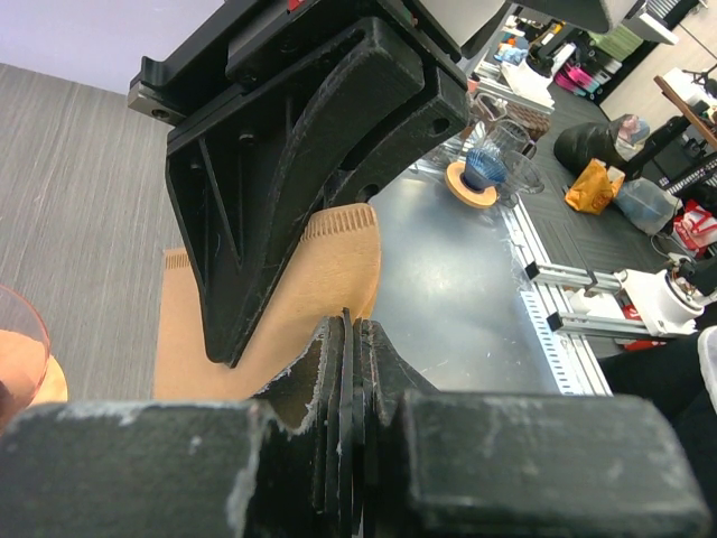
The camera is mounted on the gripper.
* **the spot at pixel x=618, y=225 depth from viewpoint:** 304.8 centimeters.
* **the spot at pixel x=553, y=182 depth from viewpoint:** 300.5 centimeters.
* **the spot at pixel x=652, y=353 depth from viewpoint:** 89.8 centimeters.
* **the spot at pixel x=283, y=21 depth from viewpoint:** 11.3 centimeters.
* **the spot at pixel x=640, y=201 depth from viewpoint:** 313.7 centimeters.
